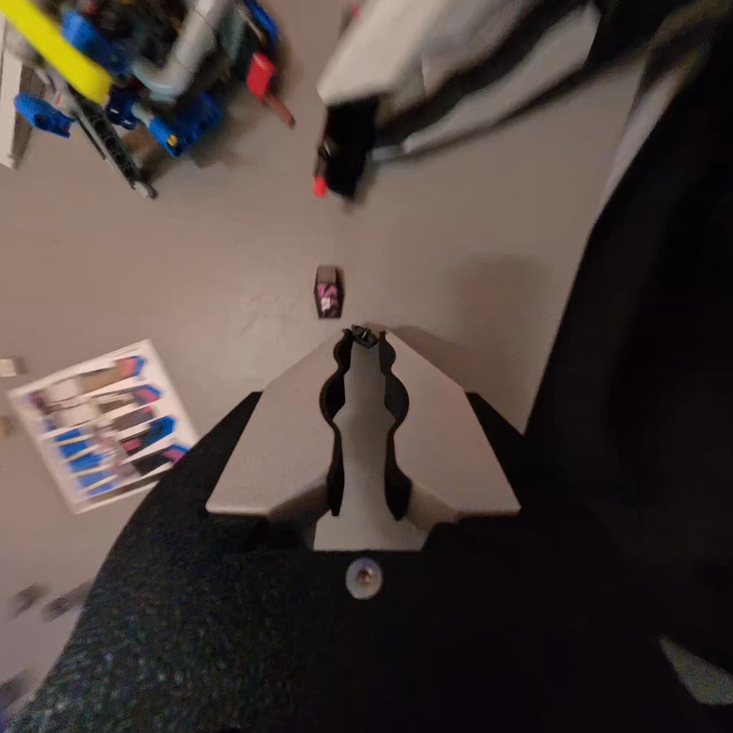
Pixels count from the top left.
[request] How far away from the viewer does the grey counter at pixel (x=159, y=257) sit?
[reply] 16.1 centimetres.
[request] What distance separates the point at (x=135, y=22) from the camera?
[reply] 10.6 centimetres.
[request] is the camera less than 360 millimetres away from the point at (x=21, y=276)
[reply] Yes.
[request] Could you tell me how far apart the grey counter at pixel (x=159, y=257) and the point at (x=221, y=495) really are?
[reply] 14.8 centimetres.
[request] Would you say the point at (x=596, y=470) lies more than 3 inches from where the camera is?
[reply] Yes.
